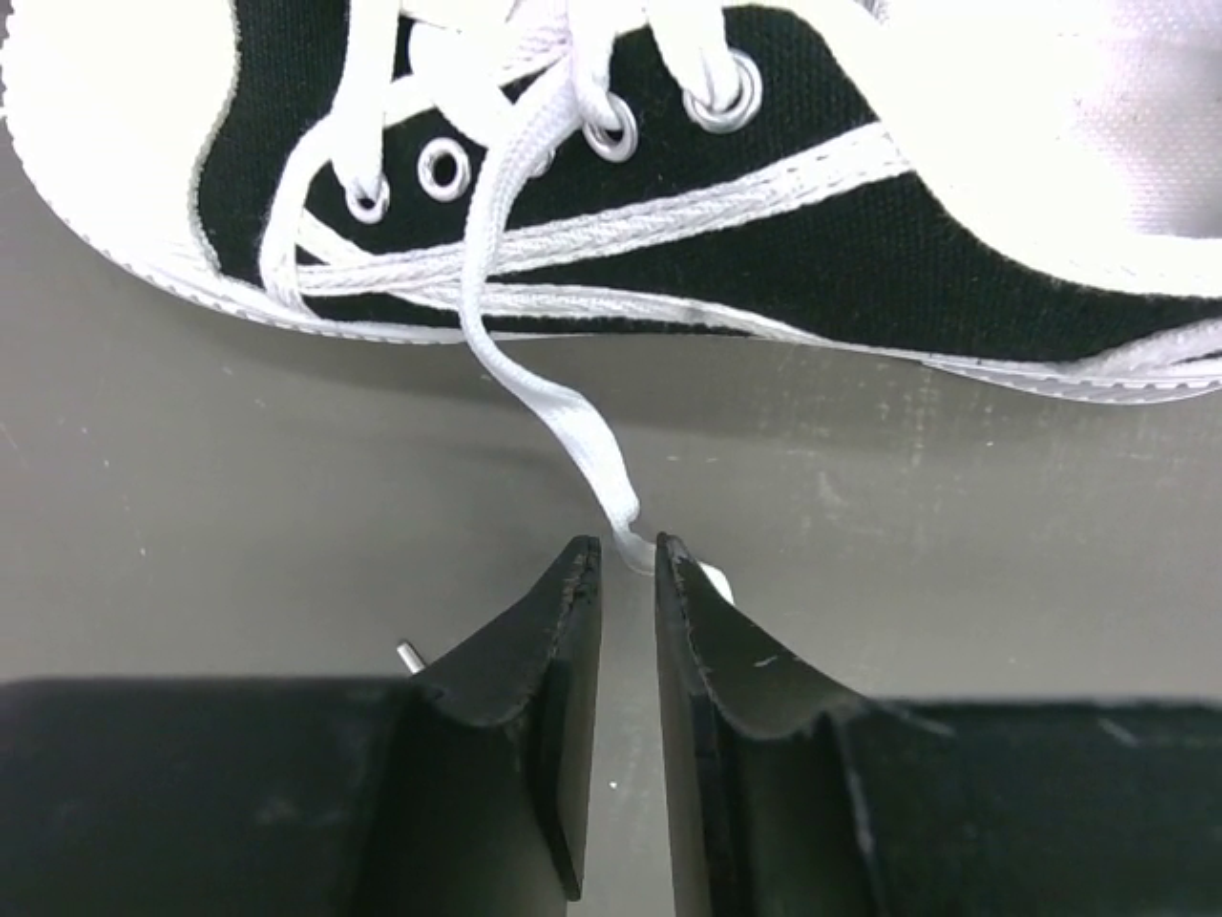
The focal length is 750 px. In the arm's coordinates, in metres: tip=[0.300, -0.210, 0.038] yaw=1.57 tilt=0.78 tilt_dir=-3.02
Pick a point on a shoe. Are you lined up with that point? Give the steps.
Shoe: pixel (961, 186)
Spot straight below the gripper: (637, 535)
Error right in the picture: about 0.045 m
Error up in the picture: about 0.055 m
Picture right, in the arm's axes = (cos(yaw), sin(yaw)) = (cos(1.57), sin(1.57)) = (0.001, 1.000)
Picture up, in the arm's axes = (-sin(yaw), cos(yaw)) = (-1.000, 0.001)
Move = error right * picture right + error up * picture up = 0.045 * (0.001, 1.000) + 0.055 * (-1.000, 0.001) = (-0.055, 0.045) m
Target = tip + move = (0.300, -0.210) + (-0.055, 0.045) = (0.245, -0.165) m
Length of the move = sqrt((-0.055)^2 + 0.045^2) = 0.071 m
Lined up (within 0.02 m)? 0.071 >= 0.02, so no
